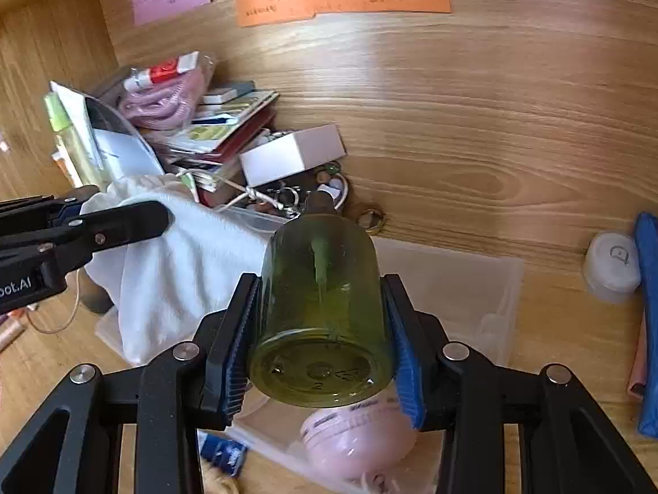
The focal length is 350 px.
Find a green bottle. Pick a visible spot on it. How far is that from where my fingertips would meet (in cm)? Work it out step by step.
Where the fingertips would meet: pixel (320, 296), depth ≈ 12.9 cm
Green bottle: pixel (324, 346), depth ≈ 8.6 cm
Ahead = object depth - fingertip depth = 8.6 - 12.9 = -4.3 cm
Right of the fingertips ≈ 0.1 cm
Down from the fingertips ≈ 0.1 cm
Straight-line distance = √(ahead² + right² + down²) = √((-4.3)² + 0.1² + 0.1²) = 4.3 cm
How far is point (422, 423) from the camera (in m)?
0.063
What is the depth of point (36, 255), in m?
0.096
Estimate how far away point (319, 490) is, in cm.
16.6
